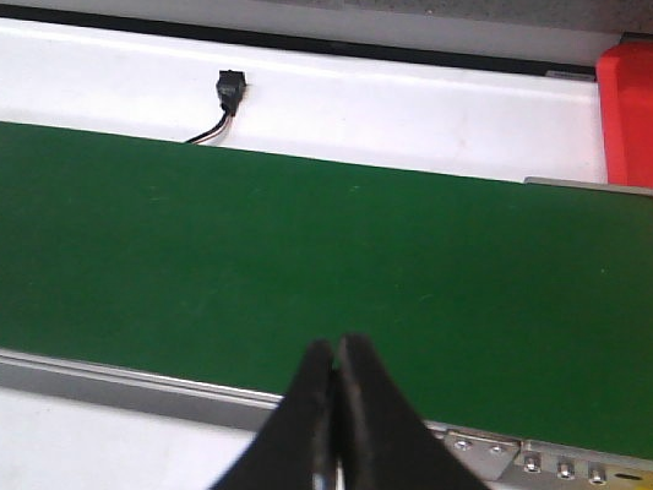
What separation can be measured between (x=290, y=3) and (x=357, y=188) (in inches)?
8.30

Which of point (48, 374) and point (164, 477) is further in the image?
point (164, 477)

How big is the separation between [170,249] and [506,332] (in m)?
0.185

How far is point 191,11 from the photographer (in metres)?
0.528

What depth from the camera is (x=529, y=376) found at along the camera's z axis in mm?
291

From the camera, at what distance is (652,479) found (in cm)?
27.3

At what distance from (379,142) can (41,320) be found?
267mm

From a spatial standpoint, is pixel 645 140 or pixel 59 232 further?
pixel 645 140

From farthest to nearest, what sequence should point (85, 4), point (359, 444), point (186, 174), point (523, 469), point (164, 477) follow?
point (85, 4) → point (186, 174) → point (164, 477) → point (523, 469) → point (359, 444)

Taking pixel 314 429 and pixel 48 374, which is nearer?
pixel 314 429

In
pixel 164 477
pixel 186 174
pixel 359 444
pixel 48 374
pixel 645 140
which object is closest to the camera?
pixel 359 444

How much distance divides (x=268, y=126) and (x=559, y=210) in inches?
9.39

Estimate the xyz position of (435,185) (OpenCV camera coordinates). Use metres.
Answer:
(0.064, -0.035, 0.354)

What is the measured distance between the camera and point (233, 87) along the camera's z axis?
0.486 metres

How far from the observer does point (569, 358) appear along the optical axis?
0.295 meters

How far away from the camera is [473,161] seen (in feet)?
1.479

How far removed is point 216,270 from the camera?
331 millimetres

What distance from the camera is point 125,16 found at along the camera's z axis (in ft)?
1.814

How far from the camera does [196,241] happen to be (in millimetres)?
341

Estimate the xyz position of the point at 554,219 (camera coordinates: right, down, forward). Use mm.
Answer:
(127, -14, 337)

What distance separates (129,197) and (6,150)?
9.5 cm

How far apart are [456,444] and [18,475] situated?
242 mm

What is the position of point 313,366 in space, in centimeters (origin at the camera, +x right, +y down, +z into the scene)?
(-0.2, 2.0, 9.9)
